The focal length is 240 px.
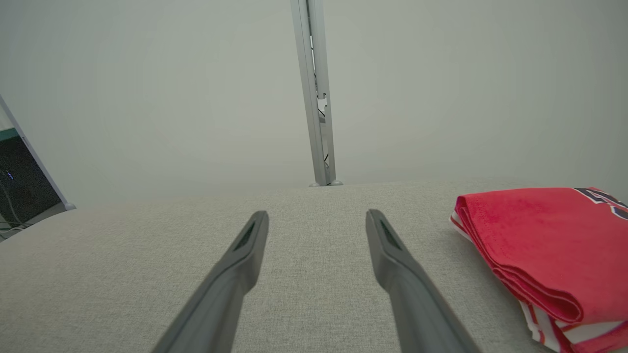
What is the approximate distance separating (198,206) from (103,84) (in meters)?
0.550

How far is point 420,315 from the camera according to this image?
6.0 cm

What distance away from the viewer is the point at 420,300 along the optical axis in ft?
0.205

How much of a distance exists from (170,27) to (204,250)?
1.910ft

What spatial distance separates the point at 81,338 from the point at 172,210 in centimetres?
24.9

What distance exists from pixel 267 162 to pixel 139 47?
1.473ft

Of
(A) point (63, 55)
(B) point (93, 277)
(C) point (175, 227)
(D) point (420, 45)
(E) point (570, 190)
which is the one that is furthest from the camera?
(A) point (63, 55)

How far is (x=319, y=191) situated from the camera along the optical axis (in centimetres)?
43.0

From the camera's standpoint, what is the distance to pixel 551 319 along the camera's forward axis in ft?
0.544

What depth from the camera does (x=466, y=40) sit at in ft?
1.742

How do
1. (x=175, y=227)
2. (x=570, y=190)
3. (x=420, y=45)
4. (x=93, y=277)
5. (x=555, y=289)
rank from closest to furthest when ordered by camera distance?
(x=555, y=289), (x=570, y=190), (x=93, y=277), (x=175, y=227), (x=420, y=45)

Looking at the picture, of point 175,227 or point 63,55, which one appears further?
point 63,55

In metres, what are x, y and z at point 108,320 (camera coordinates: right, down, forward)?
(-0.207, 0.148, 0.238)

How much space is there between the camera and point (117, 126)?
73.2 centimetres

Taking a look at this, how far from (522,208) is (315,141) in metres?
0.511

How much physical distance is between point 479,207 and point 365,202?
0.161m

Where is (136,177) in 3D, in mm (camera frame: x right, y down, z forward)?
(-592, 4, 809)

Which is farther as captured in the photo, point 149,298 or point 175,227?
point 175,227

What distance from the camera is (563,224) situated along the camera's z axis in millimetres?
216

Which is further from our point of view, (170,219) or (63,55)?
(63,55)

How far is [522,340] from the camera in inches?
7.06

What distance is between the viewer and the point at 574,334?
14.9 centimetres

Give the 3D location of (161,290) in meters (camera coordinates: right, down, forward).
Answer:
(-0.165, 0.127, 0.263)
